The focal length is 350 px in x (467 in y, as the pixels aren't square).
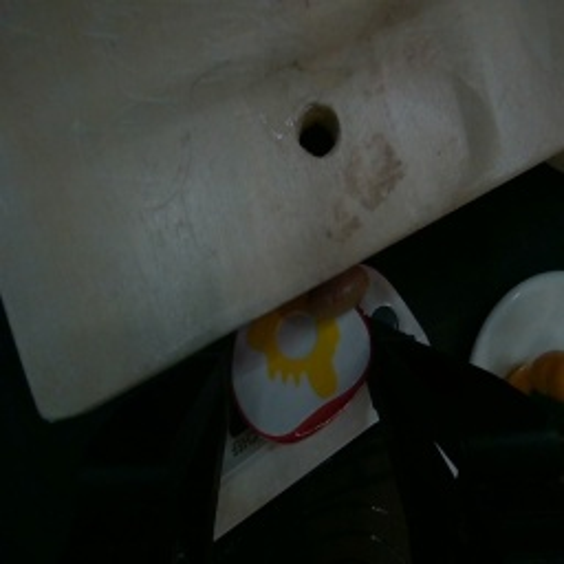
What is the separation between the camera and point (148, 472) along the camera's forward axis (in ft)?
0.228

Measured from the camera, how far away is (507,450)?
0.071 meters

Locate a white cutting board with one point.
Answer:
(221, 177)

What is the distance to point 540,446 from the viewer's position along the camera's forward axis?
0.071 metres
